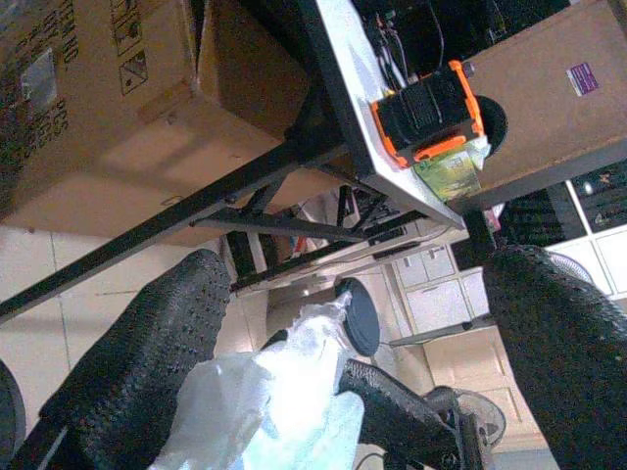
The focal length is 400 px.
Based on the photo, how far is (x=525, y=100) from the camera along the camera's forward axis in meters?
0.641

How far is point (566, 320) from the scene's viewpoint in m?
0.068

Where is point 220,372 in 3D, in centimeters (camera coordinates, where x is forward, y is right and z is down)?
(6.9, -1.6, 2.4)

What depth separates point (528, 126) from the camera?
0.652 m

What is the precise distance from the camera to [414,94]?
36.3cm

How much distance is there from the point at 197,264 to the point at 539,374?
72mm

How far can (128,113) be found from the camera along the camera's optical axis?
49.9 centimetres

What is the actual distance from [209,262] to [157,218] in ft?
1.280

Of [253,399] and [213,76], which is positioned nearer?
[253,399]

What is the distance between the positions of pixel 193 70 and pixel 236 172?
0.151 meters

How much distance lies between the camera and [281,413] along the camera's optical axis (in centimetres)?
6.5

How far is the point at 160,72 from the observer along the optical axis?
47.4 centimetres

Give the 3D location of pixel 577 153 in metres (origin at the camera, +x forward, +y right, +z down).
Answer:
(0.622, 0.411, -0.125)

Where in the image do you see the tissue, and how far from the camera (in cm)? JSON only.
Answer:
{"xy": [285, 393], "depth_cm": 6.7}

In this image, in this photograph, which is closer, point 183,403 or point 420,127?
point 183,403

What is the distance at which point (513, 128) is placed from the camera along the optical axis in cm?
66.1

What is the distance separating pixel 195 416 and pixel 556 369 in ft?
0.204

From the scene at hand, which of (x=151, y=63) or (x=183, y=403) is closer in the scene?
(x=183, y=403)
